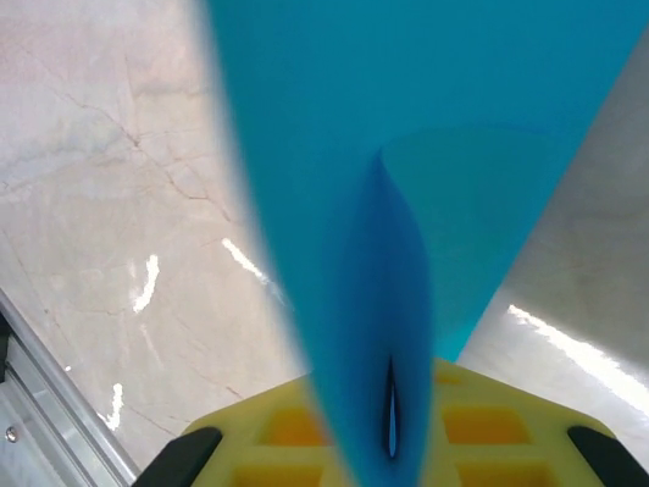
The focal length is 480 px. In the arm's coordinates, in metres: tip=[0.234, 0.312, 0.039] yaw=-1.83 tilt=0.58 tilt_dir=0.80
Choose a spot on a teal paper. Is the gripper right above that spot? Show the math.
Teal paper: at (423, 54)
Spot straight below the gripper: (445, 323)
Offset right in the picture: about -0.005 m
Offset up in the picture: about 0.063 m
Picture right, in the arm's axes = (cos(yaw), sin(yaw)) = (cos(-1.83), sin(-1.83)) = (-0.256, -0.967)
Picture up, in the arm's axes = (-sin(yaw), cos(yaw)) = (0.967, -0.256)
Move = offset right * picture right + offset up * picture up = -0.005 * (-0.256, -0.967) + 0.063 * (0.967, -0.256) = (0.062, -0.011) m
Target = tip + move = (0.234, 0.312) + (0.062, -0.011) = (0.296, 0.301) m
Length of the move = sqrt(0.062^2 + (-0.011)^2) = 0.063 m
Lined up (within 0.02 m)? 0.063 >= 0.02, so no
